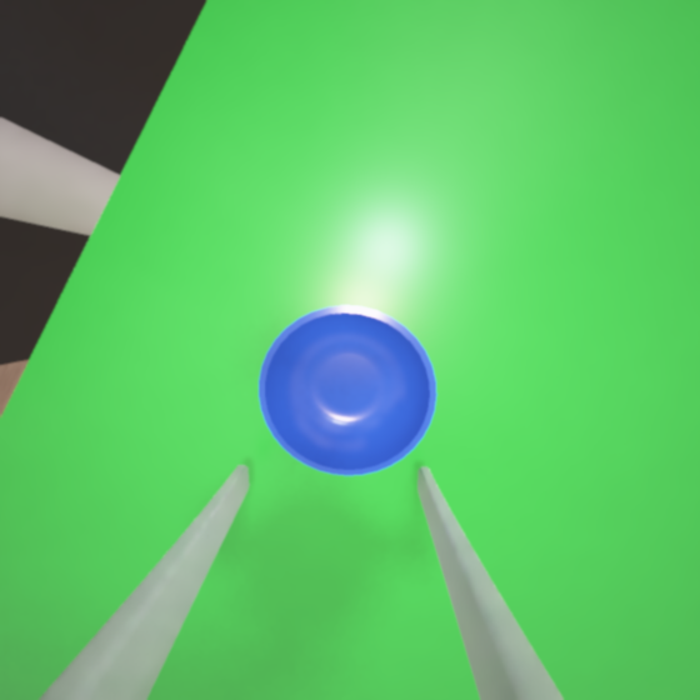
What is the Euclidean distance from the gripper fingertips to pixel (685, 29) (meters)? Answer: 0.256m
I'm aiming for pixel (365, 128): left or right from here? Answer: right
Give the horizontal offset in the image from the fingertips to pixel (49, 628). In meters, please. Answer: 0.204m to the left
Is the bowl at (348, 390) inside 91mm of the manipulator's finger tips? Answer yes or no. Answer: yes
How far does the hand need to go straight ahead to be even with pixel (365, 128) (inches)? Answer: 0.5in
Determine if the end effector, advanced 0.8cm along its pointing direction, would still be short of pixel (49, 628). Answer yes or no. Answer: yes
